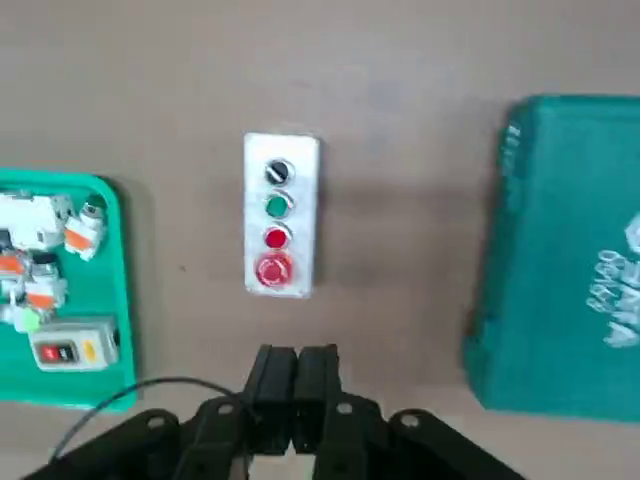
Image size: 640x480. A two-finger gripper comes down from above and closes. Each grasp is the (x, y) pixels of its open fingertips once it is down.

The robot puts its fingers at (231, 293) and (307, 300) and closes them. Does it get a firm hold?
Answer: No

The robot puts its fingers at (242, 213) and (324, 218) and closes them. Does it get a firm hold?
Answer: Yes

